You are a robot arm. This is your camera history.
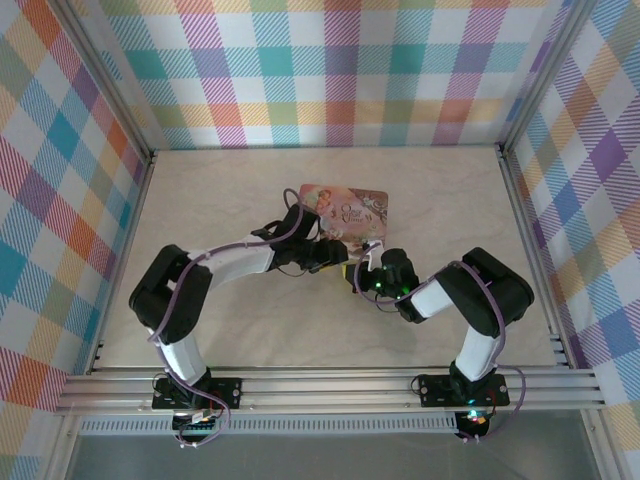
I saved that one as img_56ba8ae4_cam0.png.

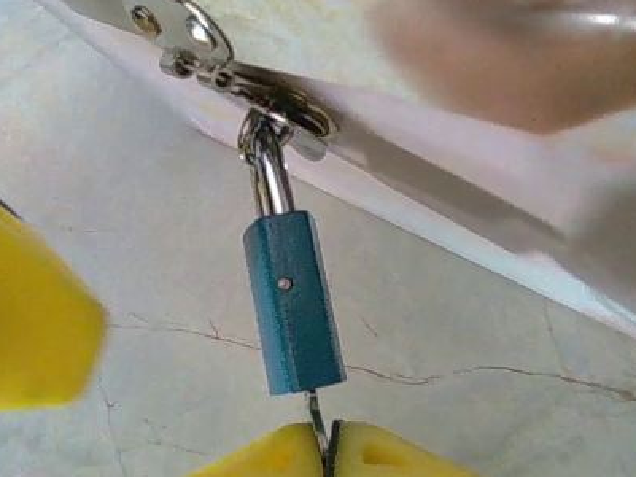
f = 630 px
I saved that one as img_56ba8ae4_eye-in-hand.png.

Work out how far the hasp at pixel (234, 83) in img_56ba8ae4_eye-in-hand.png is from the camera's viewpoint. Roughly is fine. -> The hasp at pixel (234, 83) in img_56ba8ae4_eye-in-hand.png sits about 9 centimetres away.
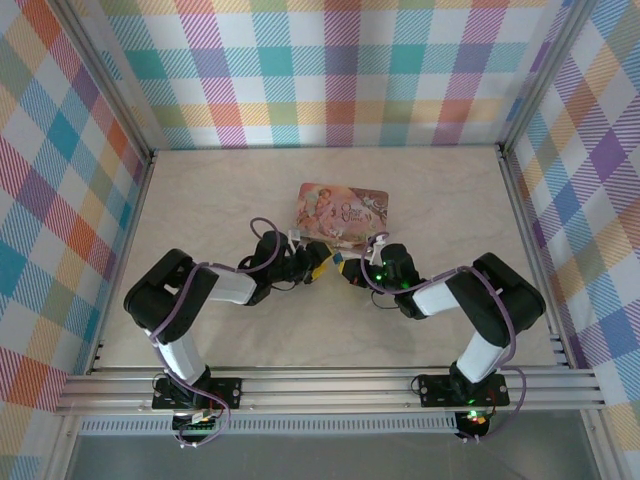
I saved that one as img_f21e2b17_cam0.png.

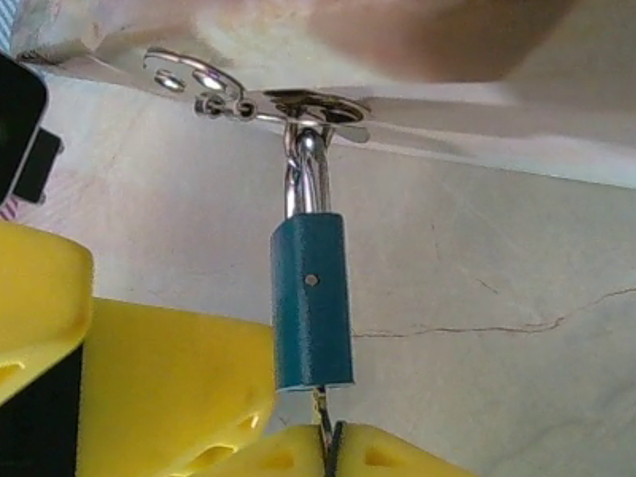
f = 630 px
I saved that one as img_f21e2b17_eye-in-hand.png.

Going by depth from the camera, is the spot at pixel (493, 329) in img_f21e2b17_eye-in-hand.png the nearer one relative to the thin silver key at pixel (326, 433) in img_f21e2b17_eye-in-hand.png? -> no
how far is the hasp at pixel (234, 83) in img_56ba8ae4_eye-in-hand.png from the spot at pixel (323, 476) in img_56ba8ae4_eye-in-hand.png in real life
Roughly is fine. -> About 5 centimetres.
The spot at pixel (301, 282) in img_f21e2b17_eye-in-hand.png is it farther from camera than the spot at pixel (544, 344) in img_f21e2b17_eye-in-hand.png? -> no
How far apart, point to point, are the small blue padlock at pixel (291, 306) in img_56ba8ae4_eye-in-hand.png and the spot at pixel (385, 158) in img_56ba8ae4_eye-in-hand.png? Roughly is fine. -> I get 3 centimetres.
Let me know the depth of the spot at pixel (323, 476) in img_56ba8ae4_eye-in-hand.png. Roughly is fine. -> It's roughly 8 centimetres from the lens.
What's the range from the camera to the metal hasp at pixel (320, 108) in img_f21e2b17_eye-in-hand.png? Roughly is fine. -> I'd say 9 centimetres.
